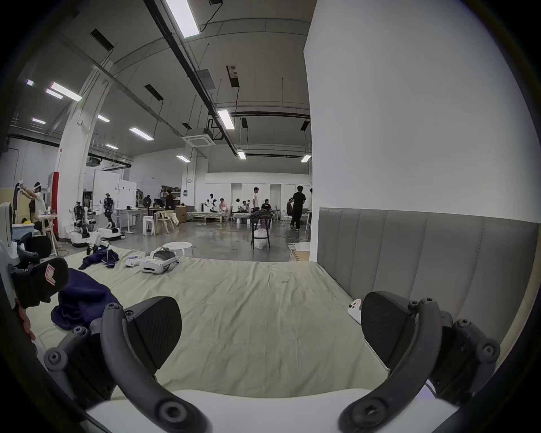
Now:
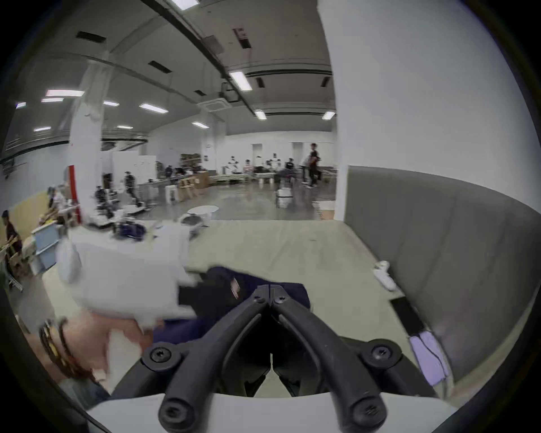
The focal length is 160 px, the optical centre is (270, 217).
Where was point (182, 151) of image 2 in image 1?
[163, 182]
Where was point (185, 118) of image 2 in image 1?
[169, 149]
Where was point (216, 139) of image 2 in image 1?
[197, 175]
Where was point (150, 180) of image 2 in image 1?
[128, 207]
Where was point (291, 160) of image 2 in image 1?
[267, 201]
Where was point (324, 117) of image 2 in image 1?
[302, 161]
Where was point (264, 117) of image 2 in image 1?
[244, 158]
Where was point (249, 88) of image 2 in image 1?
[233, 127]
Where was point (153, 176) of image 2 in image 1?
[132, 204]
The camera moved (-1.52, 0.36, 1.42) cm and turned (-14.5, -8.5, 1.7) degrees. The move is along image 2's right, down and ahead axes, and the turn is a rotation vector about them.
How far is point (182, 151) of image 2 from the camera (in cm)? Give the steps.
In image 1: (163, 182)
Lens distortion: too large to triangulate
Depth ≈ 686.0 cm
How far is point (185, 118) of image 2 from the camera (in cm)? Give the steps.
In image 1: (169, 149)
Lens distortion: too large to triangulate
Depth ≈ 661.8 cm
